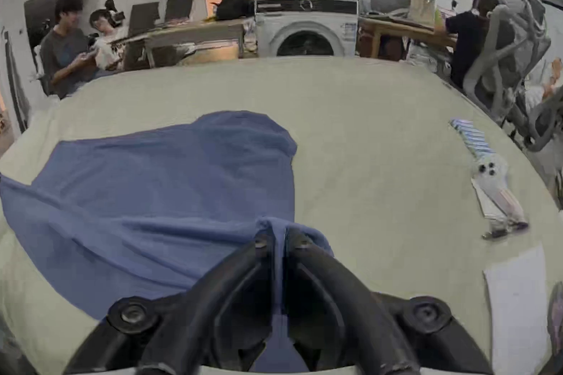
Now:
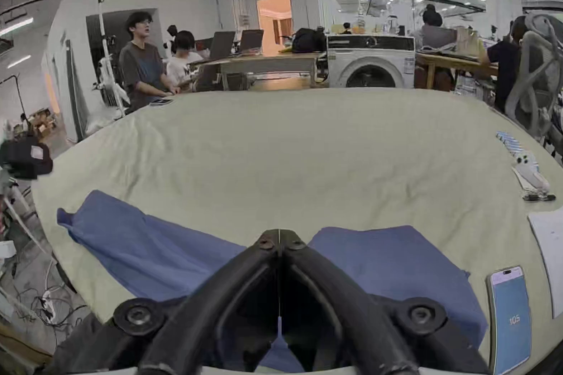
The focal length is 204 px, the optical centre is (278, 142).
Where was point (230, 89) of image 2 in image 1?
[156, 65]
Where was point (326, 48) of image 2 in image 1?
[254, 13]
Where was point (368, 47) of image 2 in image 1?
[303, 11]
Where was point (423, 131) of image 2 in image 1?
[346, 120]
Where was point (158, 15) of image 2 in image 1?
out of view
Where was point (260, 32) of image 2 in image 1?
out of view
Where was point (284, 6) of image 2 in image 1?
out of view
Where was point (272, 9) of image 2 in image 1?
out of view
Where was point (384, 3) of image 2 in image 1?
out of view
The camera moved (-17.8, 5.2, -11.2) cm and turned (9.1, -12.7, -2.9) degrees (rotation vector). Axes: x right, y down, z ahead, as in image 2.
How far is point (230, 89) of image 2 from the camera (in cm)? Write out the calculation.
Same point in image 1: (156, 65)
Lens distortion: too large to triangulate
Estimated depth ≈ 171.5 cm
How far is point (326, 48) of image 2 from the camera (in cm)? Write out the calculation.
Same point in image 1: (254, 13)
Lens distortion: too large to triangulate
Estimated depth ≈ 121.1 cm
